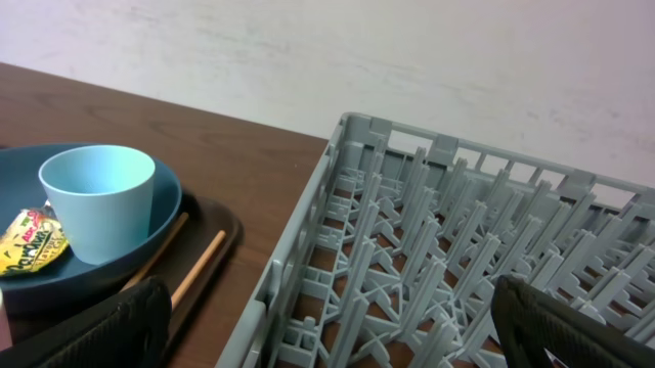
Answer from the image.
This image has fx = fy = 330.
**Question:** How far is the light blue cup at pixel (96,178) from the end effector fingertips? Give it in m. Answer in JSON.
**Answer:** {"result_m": 0.275}

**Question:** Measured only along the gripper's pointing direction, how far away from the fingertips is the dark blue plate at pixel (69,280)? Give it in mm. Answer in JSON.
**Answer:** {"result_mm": 98}

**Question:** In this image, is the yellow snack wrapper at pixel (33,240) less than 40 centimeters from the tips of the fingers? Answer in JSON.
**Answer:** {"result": true}

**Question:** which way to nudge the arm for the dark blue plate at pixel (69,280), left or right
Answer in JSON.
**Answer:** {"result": "left"}

